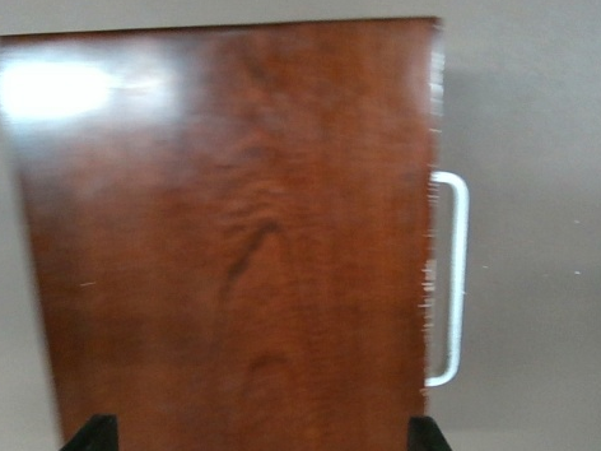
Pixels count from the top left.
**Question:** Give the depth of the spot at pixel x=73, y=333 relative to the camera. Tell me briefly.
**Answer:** Its depth is about 31.9 cm.

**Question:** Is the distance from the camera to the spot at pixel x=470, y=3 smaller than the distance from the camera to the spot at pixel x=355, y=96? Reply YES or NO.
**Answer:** NO.

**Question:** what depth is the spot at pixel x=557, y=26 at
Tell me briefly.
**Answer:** The depth is 47.8 cm.

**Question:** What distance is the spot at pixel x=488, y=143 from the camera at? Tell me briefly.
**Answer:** The depth is 50.0 cm.

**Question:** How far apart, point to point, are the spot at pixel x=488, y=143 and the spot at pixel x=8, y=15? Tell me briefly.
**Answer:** It comes to 48.9 cm.

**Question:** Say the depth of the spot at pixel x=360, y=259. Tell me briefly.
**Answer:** It's about 30.4 cm away.

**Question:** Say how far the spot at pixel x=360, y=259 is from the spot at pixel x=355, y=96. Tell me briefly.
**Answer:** 9.6 cm

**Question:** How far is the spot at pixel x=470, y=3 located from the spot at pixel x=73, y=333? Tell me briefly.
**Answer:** About 44.5 cm, straight-line.

